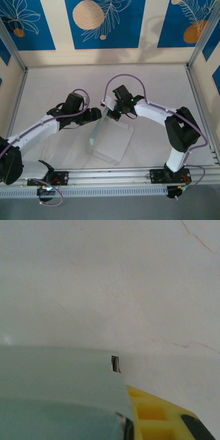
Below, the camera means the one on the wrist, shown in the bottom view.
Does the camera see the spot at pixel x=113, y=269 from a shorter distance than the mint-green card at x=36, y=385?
No
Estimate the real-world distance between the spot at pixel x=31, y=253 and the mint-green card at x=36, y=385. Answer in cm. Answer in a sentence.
distance from the spot at pixel x=31, y=253 to the mint-green card at x=36, y=385 is roughly 13.9 cm
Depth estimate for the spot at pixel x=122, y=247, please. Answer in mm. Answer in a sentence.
Seen from the camera, the spot at pixel x=122, y=247 lies at a depth of 194 mm.
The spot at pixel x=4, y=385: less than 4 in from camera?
No
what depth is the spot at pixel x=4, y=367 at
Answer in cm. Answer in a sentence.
From the viewpoint of this photo, the spot at pixel x=4, y=367 is 17.3 cm away.
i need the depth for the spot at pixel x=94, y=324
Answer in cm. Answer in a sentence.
The spot at pixel x=94, y=324 sits 18.0 cm from the camera.
